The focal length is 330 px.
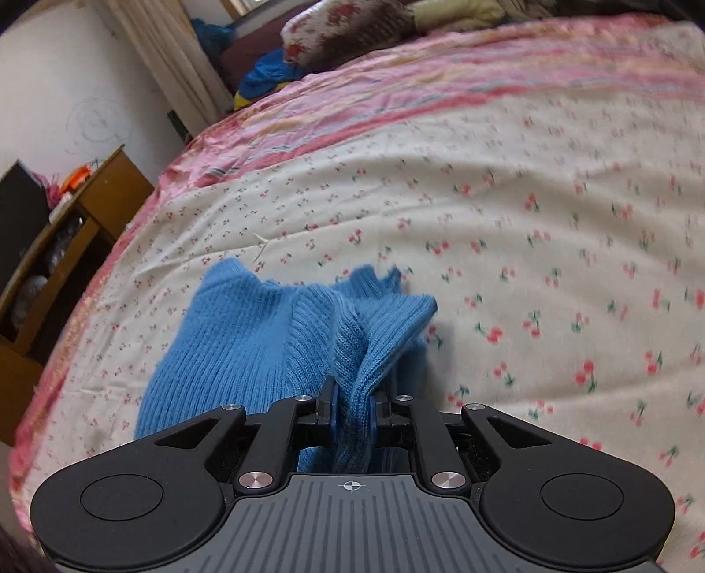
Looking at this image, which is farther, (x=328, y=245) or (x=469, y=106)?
(x=469, y=106)

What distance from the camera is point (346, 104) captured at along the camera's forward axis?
1.721 feet

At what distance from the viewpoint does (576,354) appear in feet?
0.511

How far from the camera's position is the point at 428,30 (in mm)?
1008

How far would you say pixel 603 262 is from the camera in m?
0.176

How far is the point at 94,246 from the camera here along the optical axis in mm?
1099

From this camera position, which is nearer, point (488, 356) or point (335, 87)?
point (488, 356)

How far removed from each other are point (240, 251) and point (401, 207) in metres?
0.201

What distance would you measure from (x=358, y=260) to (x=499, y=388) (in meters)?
0.159

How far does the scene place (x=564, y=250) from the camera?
19.7cm

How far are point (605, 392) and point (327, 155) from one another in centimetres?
42.9

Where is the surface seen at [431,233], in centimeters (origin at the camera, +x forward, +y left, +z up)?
(25.9, -6.4, 5.8)

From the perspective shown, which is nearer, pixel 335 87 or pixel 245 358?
pixel 245 358

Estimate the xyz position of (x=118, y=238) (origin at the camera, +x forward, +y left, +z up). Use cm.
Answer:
(115.6, 103.5, 29.1)

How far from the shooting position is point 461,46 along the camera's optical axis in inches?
21.21

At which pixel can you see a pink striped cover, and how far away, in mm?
(441, 88), 427 mm

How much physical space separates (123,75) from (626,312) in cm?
272.3

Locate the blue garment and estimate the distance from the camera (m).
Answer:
(247,335), 0.182 m

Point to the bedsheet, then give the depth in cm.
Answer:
[529,265], 20.4 cm

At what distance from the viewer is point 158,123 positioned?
181.4 centimetres
